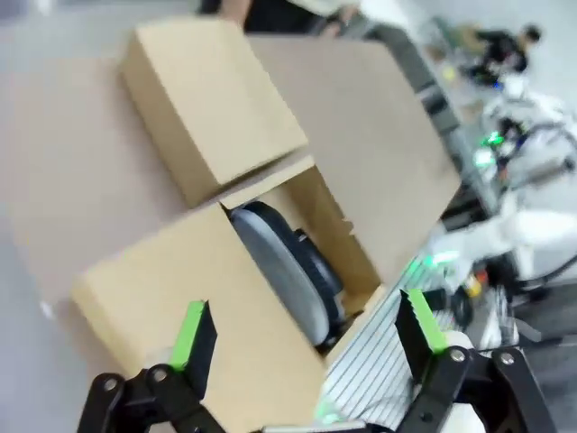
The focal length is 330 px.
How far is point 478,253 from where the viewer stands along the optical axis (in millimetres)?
934

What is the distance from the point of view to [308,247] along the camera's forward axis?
48.0 centimetres

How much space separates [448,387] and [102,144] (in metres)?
0.433

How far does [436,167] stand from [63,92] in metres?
0.994

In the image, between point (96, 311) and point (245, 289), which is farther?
point (245, 289)

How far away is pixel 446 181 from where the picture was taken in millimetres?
988

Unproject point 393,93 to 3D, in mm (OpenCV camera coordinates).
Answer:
(329, -400, 936)

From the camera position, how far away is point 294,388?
0.303 metres

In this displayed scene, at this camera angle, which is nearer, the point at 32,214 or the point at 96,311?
the point at 96,311

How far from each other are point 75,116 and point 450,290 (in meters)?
1.122

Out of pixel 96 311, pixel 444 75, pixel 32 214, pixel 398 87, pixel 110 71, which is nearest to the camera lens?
pixel 96 311

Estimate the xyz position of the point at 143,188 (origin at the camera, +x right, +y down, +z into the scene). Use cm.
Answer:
(-18.6, -4.1, 39.2)

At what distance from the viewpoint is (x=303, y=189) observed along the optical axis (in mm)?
525

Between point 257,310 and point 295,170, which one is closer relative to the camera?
point 257,310

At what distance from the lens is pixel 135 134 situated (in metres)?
0.401

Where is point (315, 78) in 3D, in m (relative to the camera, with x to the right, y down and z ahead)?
(0.064, -0.329, 0.702)

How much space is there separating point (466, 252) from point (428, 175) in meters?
0.291

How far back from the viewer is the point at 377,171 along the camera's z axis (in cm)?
73.1

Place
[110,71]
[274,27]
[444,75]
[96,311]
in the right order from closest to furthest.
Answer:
[96,311] → [110,71] → [274,27] → [444,75]

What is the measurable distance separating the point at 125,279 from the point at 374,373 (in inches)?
27.22

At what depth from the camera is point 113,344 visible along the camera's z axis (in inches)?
7.63

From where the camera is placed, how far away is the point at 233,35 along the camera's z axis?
44.0cm

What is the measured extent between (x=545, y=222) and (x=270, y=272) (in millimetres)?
835
